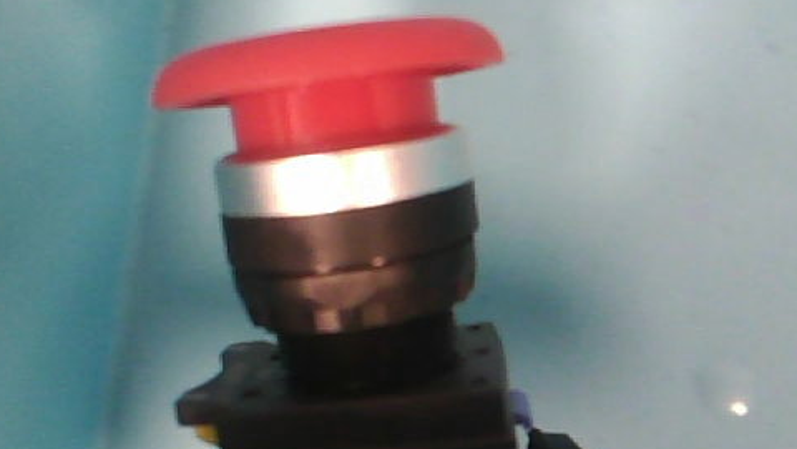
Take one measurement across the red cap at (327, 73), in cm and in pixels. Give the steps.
Physical span: about 1.2 cm
Opposite edges: (321, 29), (338, 149)
Span in the image = sqrt((338 - 321)^2 + (149 - 29)^2) = 121 px
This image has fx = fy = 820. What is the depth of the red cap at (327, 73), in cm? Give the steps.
Distance = focal length * physical span / span in the image = 820 * 1.2 / 121 = 8.1 cm
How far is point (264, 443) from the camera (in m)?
0.085
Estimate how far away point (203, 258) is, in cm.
16.3
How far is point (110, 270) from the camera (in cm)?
17.4
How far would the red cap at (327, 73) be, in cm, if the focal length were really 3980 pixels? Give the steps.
Distance = focal length * physical span / span in the image = 3980 * 1.2 / 121 = 39.5 cm
